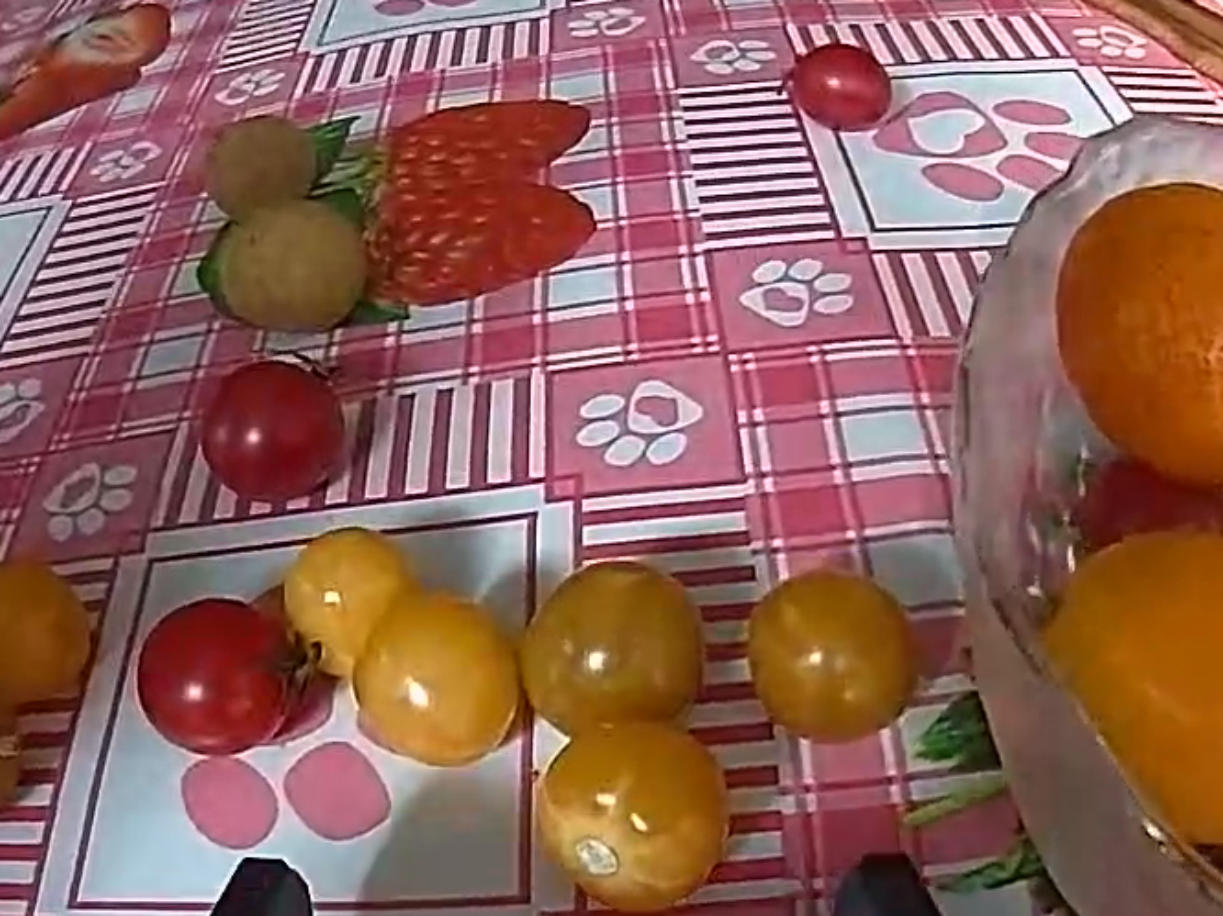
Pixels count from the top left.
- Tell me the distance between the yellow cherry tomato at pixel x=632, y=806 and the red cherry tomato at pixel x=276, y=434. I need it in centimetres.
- 8.5 cm.
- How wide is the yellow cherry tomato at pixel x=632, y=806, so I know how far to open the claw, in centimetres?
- 2.1 cm.
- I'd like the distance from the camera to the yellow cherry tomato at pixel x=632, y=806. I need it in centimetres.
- 12.0 cm.
